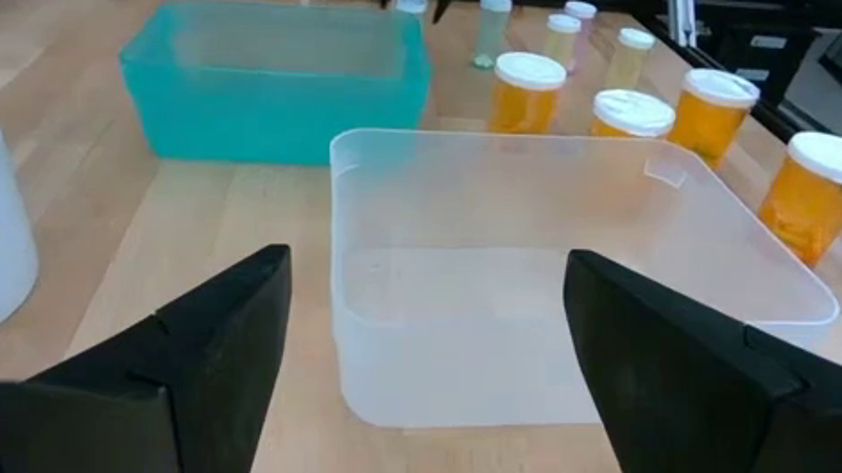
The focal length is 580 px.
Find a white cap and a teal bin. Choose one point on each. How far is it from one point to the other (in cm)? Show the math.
White cap: at (534, 72), depth ≈ 37.8 cm
Teal bin: at (258, 77), depth ≈ 34.4 cm
Gap across the image ≈ 17.3 cm
Depth gap = 37.8 - 34.4 = 3.4 cm
Total distance = √(gap across the image² + depth gap²) = √(17.3² + 3.4²) = 17.6 cm
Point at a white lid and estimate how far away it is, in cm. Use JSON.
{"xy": [841, 160], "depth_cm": 31.1}
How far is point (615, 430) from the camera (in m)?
0.087
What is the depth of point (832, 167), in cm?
30.6
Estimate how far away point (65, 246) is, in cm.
30.8
